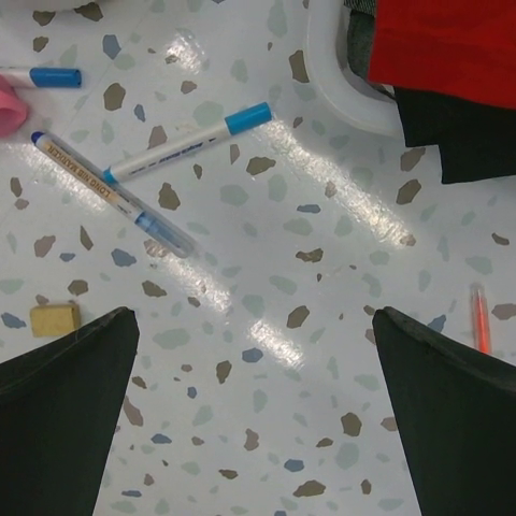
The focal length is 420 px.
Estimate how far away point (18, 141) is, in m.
0.298
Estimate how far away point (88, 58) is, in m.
0.286
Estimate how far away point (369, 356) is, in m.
0.320
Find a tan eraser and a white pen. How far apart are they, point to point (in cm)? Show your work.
Tan eraser: at (52, 319), depth ≈ 31.1 cm
White pen: at (255, 115), depth ≈ 28.3 cm
Gap in the image plane ≈ 20.6 cm
Depth gap = 31.1 − 28.3 = 2.8 cm
Distance = √(gap in the image plane² + depth gap²) = √(20.6² + 2.8²) = 20.8 cm
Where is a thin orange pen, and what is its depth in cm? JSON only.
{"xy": [479, 306], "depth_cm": 30.7}
